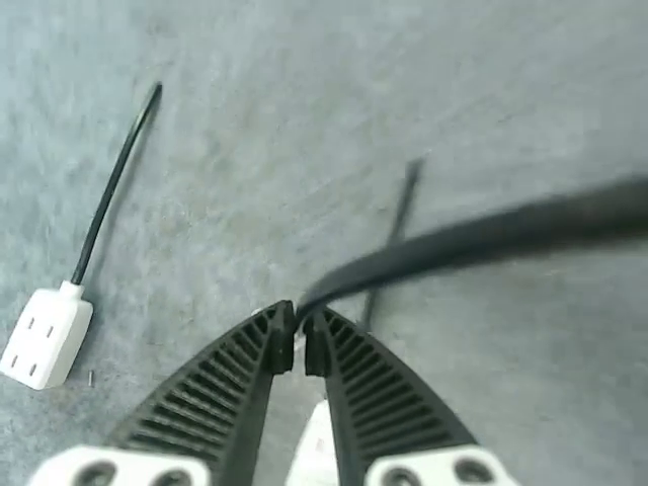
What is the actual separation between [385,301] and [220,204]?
0.12 meters

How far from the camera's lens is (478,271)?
25.1 centimetres

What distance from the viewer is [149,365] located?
0.26 metres

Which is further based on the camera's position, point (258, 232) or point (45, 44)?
point (45, 44)

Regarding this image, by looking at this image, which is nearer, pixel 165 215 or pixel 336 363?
pixel 336 363

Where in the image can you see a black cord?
[476,238]

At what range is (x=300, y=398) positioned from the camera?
250 mm

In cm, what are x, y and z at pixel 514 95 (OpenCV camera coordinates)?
(10.5, -8.6, 26.8)

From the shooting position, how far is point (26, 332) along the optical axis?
0.837 feet

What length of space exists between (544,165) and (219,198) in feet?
0.62

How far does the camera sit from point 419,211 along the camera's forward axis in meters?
0.26

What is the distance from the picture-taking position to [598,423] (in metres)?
0.23

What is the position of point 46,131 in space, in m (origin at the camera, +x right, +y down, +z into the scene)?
(-0.188, -0.073, 0.299)

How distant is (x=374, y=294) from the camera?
256mm

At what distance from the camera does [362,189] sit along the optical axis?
0.27m

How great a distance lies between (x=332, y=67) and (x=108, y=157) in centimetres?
15.2

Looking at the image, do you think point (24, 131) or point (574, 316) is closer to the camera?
point (574, 316)

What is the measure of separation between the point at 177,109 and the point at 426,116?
0.16 metres
